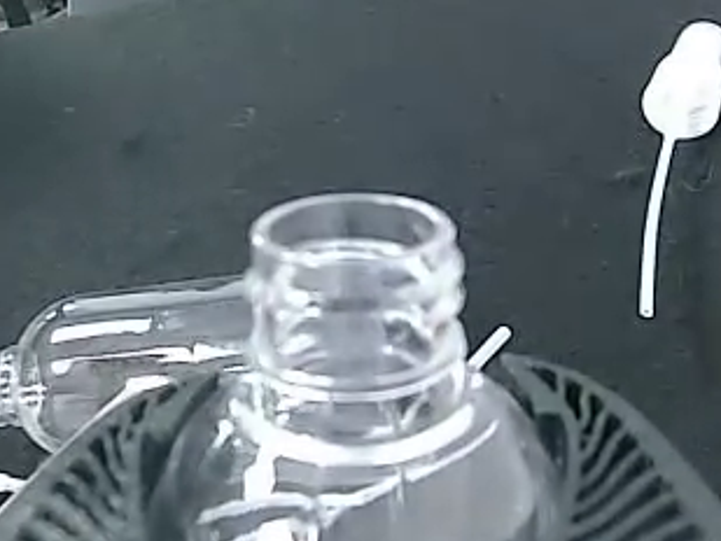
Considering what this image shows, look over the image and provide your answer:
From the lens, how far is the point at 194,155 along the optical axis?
326 mm

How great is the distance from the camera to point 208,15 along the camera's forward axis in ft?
1.239

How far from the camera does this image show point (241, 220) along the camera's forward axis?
30.2 centimetres

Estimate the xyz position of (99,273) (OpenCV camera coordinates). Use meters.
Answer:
(-0.073, 0.001, 0.300)

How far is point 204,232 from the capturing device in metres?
0.303

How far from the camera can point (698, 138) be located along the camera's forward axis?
0.928 feet

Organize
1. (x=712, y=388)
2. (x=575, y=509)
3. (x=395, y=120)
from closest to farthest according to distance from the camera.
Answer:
1. (x=575, y=509)
2. (x=712, y=388)
3. (x=395, y=120)

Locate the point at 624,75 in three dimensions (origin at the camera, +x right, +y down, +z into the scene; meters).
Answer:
(0.078, -0.057, 0.307)

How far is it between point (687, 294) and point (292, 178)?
0.390ft

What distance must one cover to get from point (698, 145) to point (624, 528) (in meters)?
0.203

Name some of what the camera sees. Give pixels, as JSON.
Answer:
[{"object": "upright bottle", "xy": [355, 271]}]

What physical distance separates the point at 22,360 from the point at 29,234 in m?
0.073

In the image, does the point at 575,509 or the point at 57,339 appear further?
the point at 57,339

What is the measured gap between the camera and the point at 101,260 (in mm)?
305

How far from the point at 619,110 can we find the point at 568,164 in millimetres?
26

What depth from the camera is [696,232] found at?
0.261 m

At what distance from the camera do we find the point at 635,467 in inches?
4.09

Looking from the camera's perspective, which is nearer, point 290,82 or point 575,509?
point 575,509
